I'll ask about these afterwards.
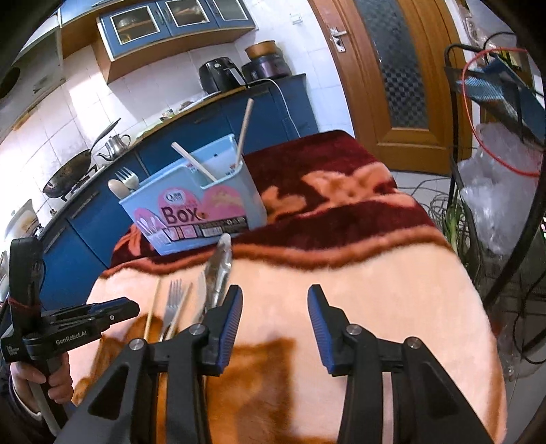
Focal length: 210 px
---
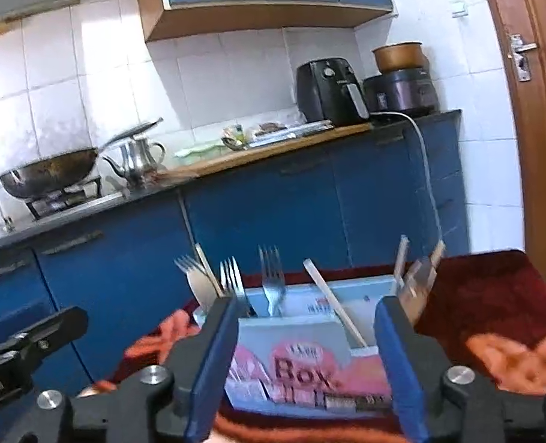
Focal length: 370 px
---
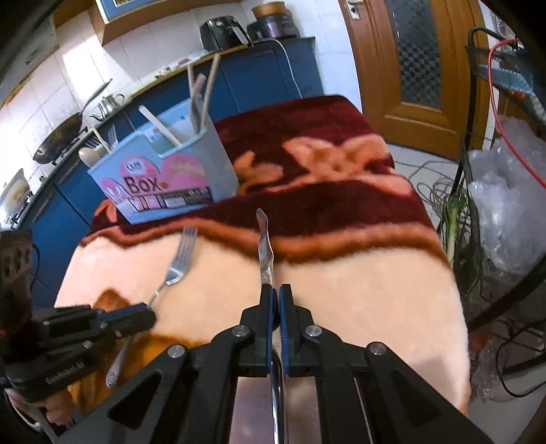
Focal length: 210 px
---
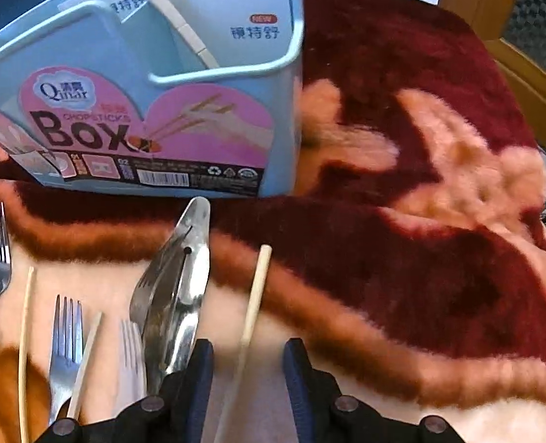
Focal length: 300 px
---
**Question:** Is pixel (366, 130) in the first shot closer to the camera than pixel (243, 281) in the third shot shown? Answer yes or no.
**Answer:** no

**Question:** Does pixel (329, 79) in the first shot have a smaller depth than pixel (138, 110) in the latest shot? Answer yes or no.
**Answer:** no

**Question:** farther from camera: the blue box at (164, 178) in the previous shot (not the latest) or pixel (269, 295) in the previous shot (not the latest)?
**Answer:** blue box at (164, 178) in the previous shot (not the latest)

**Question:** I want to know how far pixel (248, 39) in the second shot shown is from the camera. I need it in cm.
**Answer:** 145.5

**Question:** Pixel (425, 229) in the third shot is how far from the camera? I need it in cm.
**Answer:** 12.7

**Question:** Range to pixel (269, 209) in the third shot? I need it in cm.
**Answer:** 18.6

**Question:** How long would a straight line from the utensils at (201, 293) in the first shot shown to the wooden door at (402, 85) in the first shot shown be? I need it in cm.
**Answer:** 139.4

